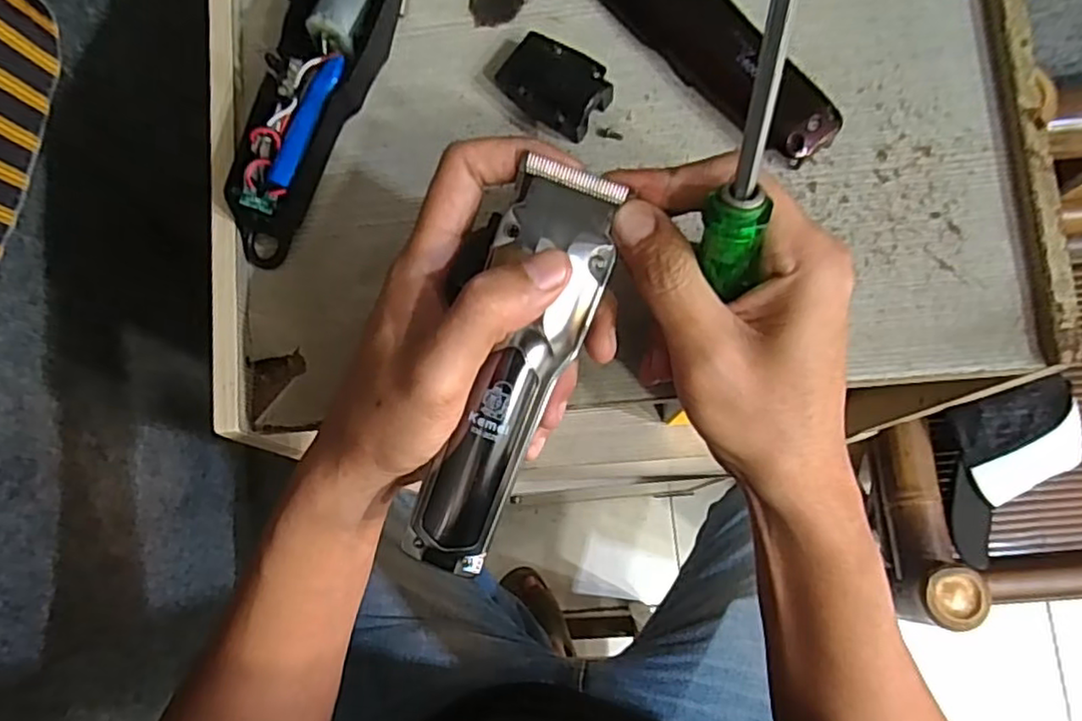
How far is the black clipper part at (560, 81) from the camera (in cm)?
33.1
